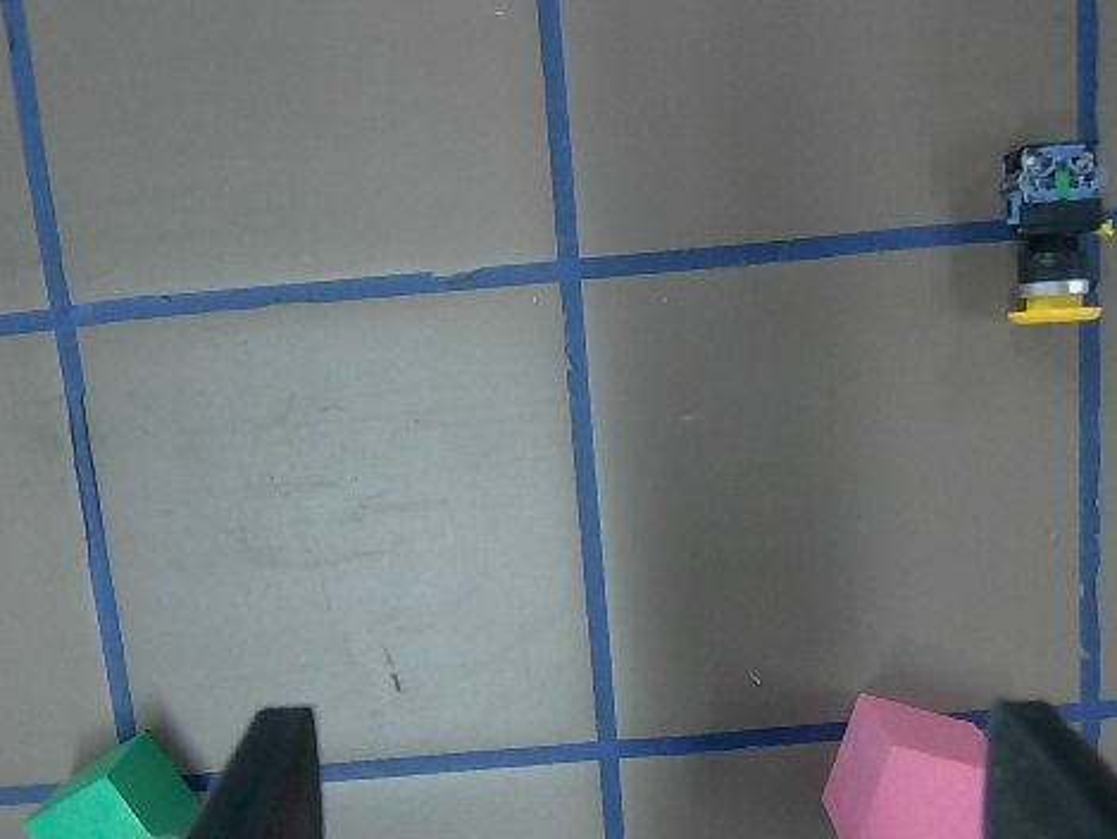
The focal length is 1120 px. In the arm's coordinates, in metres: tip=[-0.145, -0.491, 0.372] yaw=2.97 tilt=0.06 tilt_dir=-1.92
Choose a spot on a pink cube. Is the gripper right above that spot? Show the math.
Pink cube: pixel (910, 768)
Spot straight below the gripper: (606, 419)
Offset right in the image ~ 0.129 m
Offset up in the image ~ -0.149 m
Image right, in the arm's axes = (cos(yaw), sin(yaw)) = (cos(2.97), sin(2.97)) = (-0.985, 0.171)
Image up, in the arm's axes = (-sin(yaw), cos(yaw)) = (-0.171, -0.985)
Move = offset right * image right + offset up * image up = 0.129 * (-0.985, 0.171) + (-0.149) * (-0.171, -0.985) = (-0.102, 0.169) m
Target = tip + move = (-0.145, -0.491) + (-0.102, 0.169) = (-0.247, -0.322) m
Length of the move = sqrt((-0.102)**2 + 0.169**2) = 0.197 m
Lined up (within 0.02 m)? 0.197 >= 0.02, so no
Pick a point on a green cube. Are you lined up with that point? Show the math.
Green cube: pixel (132, 797)
Spot straight below the gripper: (606, 419)
Offset right in the image ~ -0.224 m
Offset up in the image ~ -0.168 m
Image right, in the arm's axes = (cos(yaw), sin(yaw)) = (cos(2.97), sin(2.97)) = (-0.985, 0.171)
Image up, in the arm's axes = (-sin(yaw), cos(yaw)) = (-0.171, -0.985)
Move = offset right * image right + offset up * image up = -0.224 * (-0.985, 0.171) + (-0.168) * (-0.171, -0.985) = (0.249, 0.127) m
Target = tip + move = (-0.145, -0.491) + (0.249, 0.127) = (0.104, -0.364) m
Length of the move = sqrt(0.249**2 + 0.127**2) = 0.280 m
Lined up (within 0.02 m)? 0.280 >= 0.02, so no
